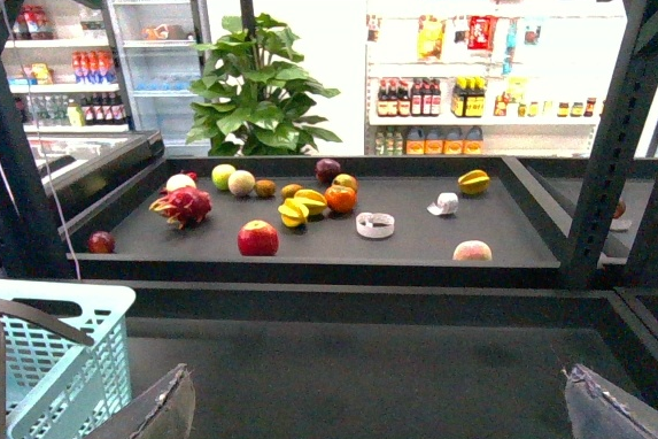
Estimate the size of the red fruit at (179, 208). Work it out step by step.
Real span ≈ 11.5 cm
Endpoints: (170, 222), (194, 187)
Apparent span = √((194 - 170)² + (222 - 187)²) = 42 px
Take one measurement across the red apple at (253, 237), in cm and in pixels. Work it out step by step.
Real span ≈ 9.0 cm
Endpoints: (238, 237), (278, 237)
Apparent span = 278 - 238 = 40 px
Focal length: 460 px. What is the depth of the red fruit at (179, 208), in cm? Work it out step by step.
Distance from the camera = focal length · real span / apparent span = 460 · 11.5 / 42 = 126.0 cm
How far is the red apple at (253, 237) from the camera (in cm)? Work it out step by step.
Distance from the camera = focal length · real span / apparent span = 460 · 9.0 / 40 = 103.5 cm
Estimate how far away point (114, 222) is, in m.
1.232
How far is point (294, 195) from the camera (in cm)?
131.0
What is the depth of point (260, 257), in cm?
94.2
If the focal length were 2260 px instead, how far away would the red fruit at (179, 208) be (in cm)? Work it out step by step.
Distance from the camera = focal length · real span / apparent span = 2260 · 11.5 / 42 = 618.8 cm
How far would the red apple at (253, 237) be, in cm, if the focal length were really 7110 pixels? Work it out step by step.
Distance from the camera = focal length · real span / apparent span = 7110 · 9.0 / 40 = 1599.8 cm
